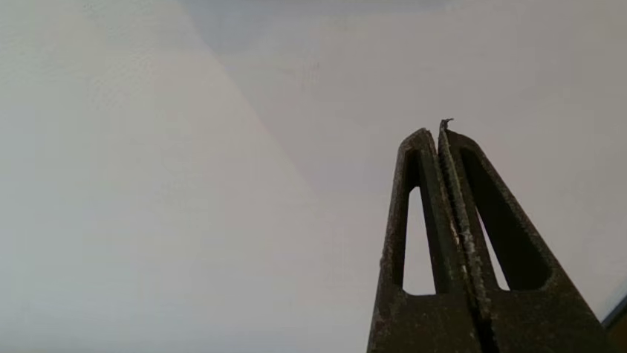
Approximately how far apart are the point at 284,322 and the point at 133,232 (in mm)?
219

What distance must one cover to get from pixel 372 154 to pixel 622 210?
23.4 cm

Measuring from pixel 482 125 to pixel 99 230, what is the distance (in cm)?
34.9

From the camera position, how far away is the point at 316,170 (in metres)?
0.384

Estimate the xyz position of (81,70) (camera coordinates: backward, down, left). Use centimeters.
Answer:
(-33.0, -7.0, 15.0)

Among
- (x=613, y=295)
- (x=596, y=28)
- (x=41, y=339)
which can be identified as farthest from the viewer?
(x=41, y=339)

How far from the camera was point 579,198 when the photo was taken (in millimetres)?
386

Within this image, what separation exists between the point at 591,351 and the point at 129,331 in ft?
2.078

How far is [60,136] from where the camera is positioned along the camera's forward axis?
37.6cm

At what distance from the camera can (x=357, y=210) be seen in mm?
416

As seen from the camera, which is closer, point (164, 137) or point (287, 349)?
point (164, 137)

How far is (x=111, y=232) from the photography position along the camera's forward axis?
462 mm

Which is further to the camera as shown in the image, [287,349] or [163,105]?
[287,349]

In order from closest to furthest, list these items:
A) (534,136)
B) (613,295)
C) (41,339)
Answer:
1. (534,136)
2. (613,295)
3. (41,339)

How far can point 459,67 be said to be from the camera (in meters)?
0.302

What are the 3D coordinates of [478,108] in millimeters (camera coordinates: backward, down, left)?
(-324, -48, -117)

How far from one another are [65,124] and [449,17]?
0.917 ft

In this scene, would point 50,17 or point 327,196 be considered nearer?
point 50,17

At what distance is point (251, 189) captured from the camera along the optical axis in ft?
1.330

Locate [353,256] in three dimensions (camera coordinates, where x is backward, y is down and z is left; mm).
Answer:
(-468, 77, -41)

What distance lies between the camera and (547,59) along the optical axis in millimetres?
292

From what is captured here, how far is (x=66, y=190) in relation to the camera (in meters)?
0.420

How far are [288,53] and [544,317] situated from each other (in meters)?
0.259
